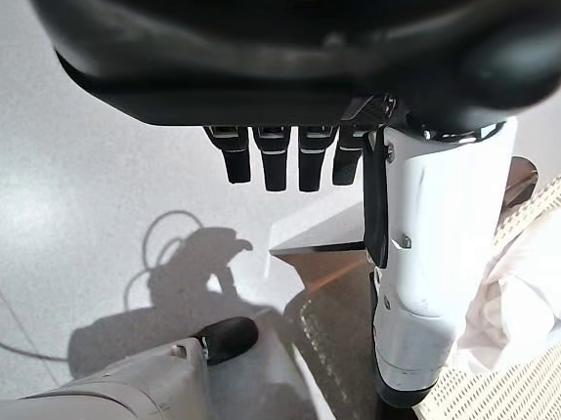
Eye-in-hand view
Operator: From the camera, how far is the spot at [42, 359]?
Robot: 20 inches
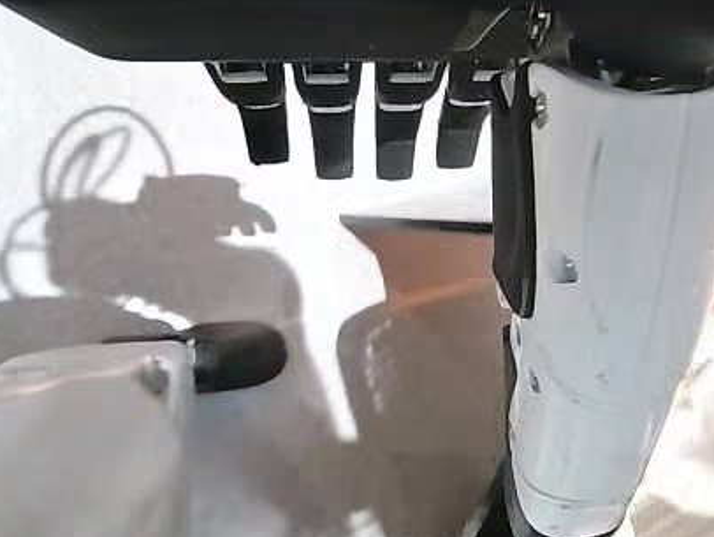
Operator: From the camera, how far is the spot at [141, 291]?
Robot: 21 inches
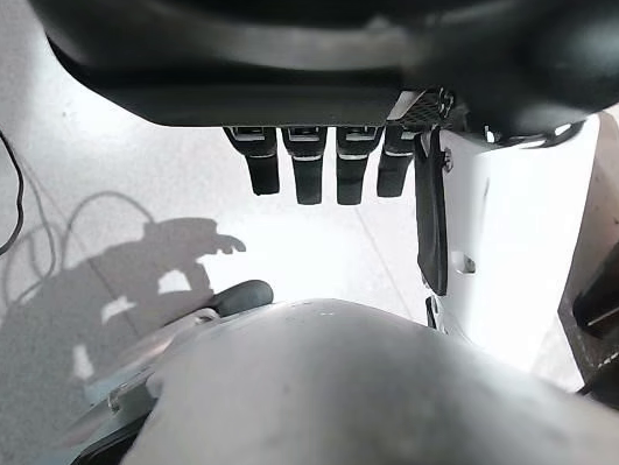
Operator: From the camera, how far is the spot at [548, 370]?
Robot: 29 inches
